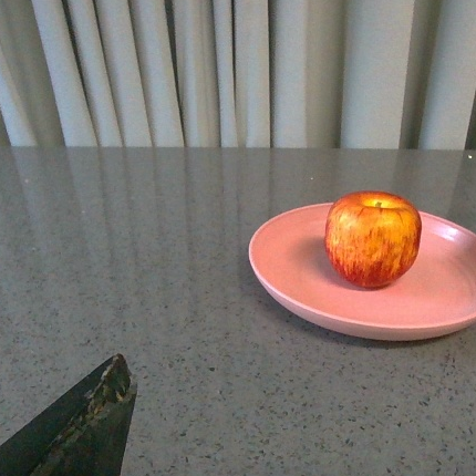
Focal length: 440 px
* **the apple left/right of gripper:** Right.
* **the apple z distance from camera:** 30.3 cm.
